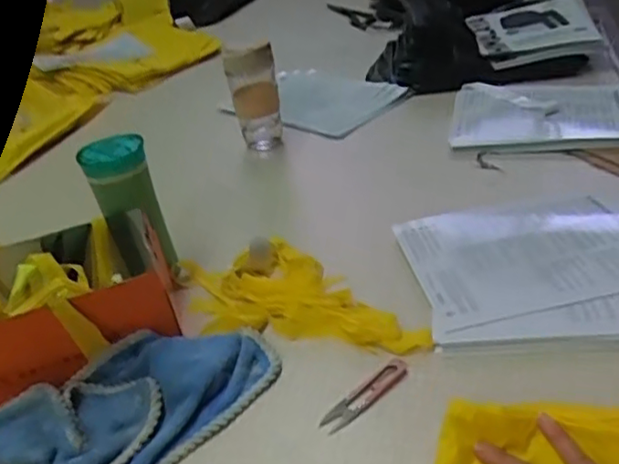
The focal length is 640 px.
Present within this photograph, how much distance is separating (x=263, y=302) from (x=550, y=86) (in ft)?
2.598

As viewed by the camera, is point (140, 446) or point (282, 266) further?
point (282, 266)

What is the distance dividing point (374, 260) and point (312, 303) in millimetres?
453

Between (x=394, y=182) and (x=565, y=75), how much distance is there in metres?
0.528

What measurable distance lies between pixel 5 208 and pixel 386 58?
31.19 inches

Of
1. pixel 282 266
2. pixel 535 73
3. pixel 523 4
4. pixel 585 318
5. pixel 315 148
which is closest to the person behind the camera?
pixel 585 318

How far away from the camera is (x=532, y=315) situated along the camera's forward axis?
0.658 meters

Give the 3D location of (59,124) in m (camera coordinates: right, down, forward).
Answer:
(-0.487, -0.209, 1.250)

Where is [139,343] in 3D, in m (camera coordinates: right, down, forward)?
(-0.172, 0.113, 0.646)

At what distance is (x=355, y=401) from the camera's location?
60.2 cm

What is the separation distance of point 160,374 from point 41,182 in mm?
774

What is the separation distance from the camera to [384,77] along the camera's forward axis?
122.1cm

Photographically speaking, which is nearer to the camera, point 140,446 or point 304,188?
point 140,446

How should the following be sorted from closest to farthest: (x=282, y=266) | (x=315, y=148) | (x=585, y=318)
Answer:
(x=585, y=318), (x=282, y=266), (x=315, y=148)

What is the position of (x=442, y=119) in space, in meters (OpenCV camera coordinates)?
(0.214, -0.182, 1.035)

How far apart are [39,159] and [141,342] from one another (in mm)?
759

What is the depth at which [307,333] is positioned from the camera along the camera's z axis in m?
0.684

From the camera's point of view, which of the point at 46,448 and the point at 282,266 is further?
the point at 282,266

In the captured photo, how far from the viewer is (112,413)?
24.58 inches

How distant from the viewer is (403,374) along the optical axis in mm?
619

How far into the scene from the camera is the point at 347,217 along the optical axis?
43.58 inches

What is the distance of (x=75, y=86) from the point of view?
58.67 inches

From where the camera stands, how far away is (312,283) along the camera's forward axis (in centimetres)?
72.9
